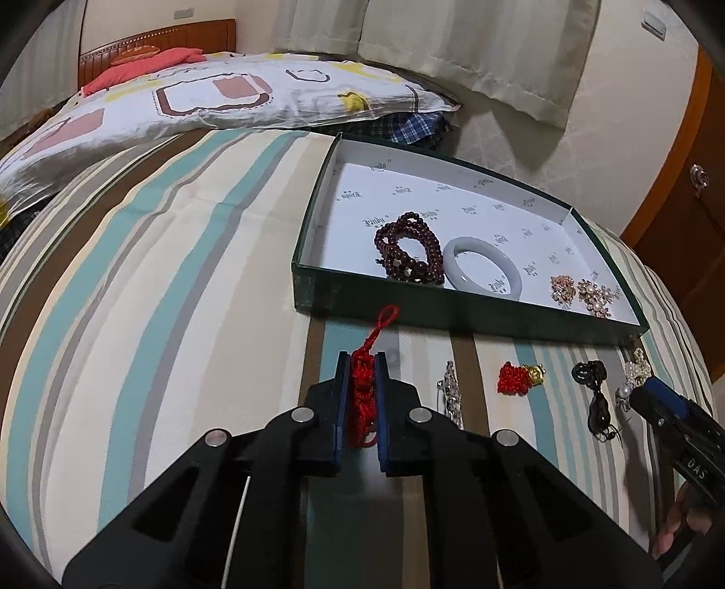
**Given the point at (389, 228) and the green tray at (453, 312), return the one closer to the camera. Reply in plain English.**
The green tray at (453, 312) is the nearer one.

**Give the depth of the crystal brooch at (450, 394) relative to the camera. Reply in plain English.**
The camera is 5.3 inches from the crystal brooch at (450, 394).

**Looking at this photo, what's the depth of the point at (242, 98)? Reply in plain English.**
17.1 inches from the camera.

**At what distance from the camera does the point at (360, 120) appear? Reply in plain English.**
Estimated at 25.0 inches.

